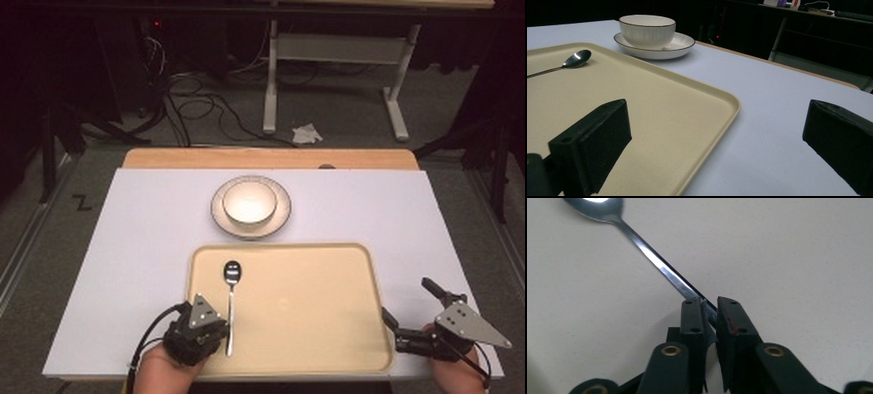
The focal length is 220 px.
The spoon near 639,238 has a depth from the camera of 13.8 cm.
The surface at 677,333 appears at a camera distance of 8.6 cm.
Looking through the camera, the surface at 630,211 is about 14.7 cm away.
Of the surface at 551,293 and the surface at 645,199, the shallower in depth is the surface at 551,293.
The estimated depth of the surface at 821,374 from the camera is 11.2 cm.
Along the camera's viewing axis, the surface at 591,330 is 11.2 cm out.
The distance from the camera to the surface at 563,328 comes out to 11.1 cm.
